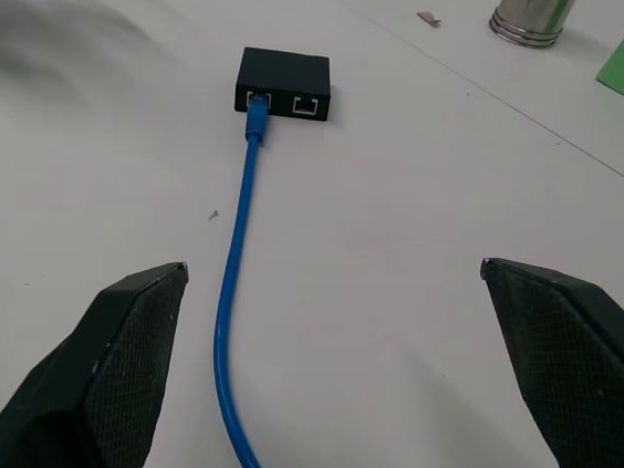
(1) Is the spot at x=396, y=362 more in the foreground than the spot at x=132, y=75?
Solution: yes
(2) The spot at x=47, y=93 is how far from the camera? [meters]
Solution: 0.235 m
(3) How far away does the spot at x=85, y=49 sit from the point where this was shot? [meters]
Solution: 0.268 m
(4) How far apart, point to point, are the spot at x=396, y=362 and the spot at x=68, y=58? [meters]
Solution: 0.256 m
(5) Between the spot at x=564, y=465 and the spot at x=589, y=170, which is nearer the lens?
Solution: the spot at x=564, y=465
